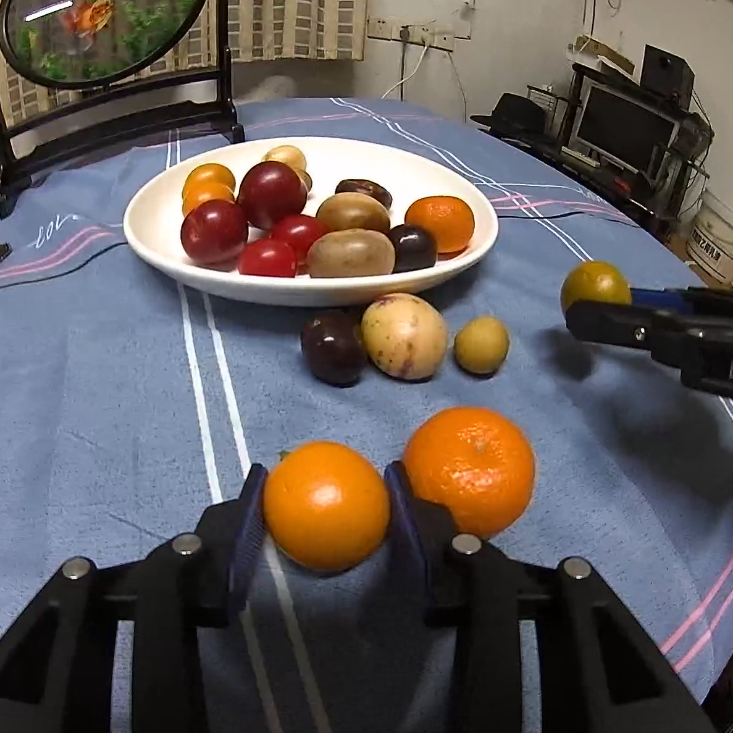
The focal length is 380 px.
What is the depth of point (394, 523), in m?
0.106
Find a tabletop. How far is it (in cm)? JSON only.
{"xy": [16, 448], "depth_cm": 13.0}
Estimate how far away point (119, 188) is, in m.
0.316
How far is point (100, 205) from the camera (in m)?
0.291
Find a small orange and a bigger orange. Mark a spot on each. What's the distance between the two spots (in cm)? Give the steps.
Small orange: at (326, 507), depth ≈ 9.8 cm
Bigger orange: at (470, 470), depth ≈ 10.1 cm
Difference across the image ≈ 4.2 cm
Depth difference = 10.1 − 9.8 = 0.3 cm
Distance = √(difference across the image² + depth difference²) = √(4.2² + 0.3²) = 4.2 cm
